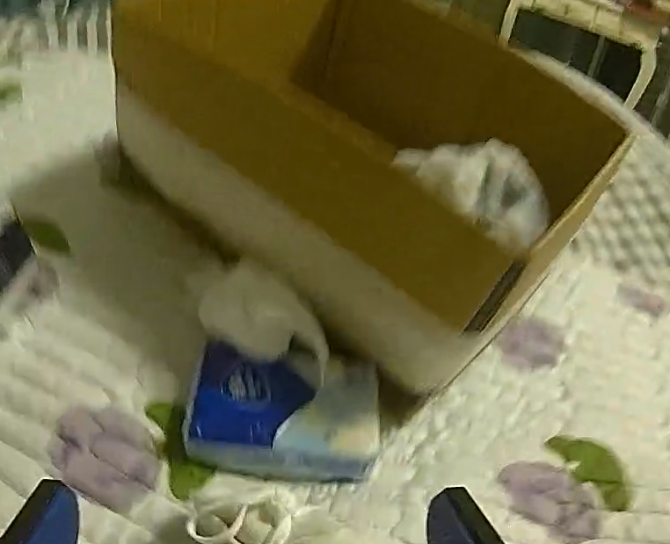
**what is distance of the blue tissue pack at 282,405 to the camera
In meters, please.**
0.196 m

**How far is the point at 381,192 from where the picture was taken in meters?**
0.176 m

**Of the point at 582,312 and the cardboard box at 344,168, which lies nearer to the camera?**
the cardboard box at 344,168

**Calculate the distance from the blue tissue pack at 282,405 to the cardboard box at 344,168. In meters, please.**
0.088 m

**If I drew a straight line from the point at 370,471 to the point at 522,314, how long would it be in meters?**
0.152 m

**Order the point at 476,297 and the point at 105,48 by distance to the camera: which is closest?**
the point at 476,297

